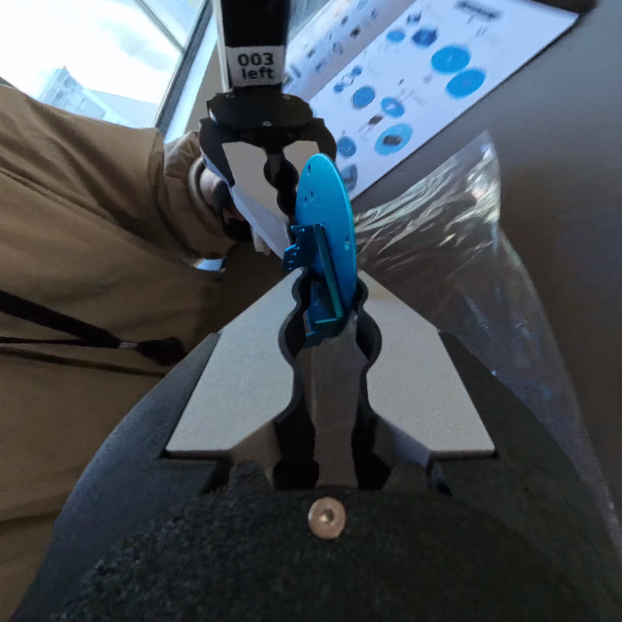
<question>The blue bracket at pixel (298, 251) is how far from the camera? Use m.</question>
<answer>~0.148 meters</answer>
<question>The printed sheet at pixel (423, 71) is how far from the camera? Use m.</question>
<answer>~0.320 meters</answer>
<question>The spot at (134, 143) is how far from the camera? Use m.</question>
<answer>~0.356 meters</answer>
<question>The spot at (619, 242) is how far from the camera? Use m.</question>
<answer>~0.174 meters</answer>
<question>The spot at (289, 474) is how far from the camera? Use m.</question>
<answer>~0.244 meters</answer>
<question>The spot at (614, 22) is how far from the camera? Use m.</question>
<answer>~0.221 meters</answer>
